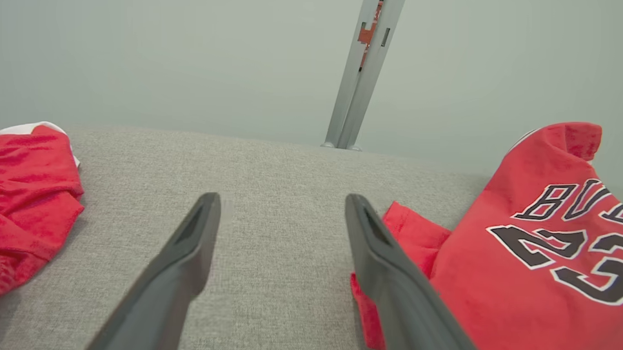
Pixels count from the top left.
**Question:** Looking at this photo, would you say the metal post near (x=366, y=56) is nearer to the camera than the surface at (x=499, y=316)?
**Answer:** No

